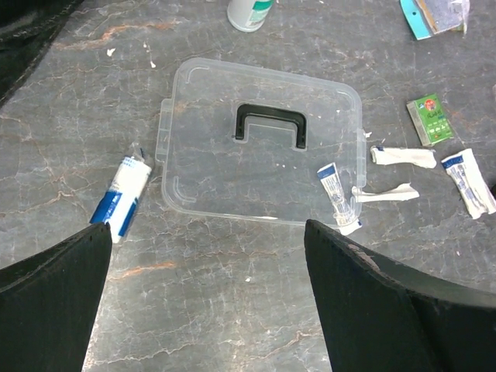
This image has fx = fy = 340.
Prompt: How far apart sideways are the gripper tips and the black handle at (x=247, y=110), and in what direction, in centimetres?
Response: Estimate: 4.3 centimetres right.

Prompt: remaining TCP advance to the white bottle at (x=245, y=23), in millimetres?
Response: The white bottle at (x=245, y=23) is 307 millimetres ahead.

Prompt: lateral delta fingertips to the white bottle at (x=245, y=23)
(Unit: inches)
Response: About 1.7 inches right, I think.

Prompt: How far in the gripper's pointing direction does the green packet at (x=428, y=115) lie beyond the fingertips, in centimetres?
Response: 24.1 centimetres or so.

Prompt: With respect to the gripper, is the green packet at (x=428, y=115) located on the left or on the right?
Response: Hmm, right.

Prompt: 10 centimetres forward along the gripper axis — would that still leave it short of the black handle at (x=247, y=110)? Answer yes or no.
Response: Yes.

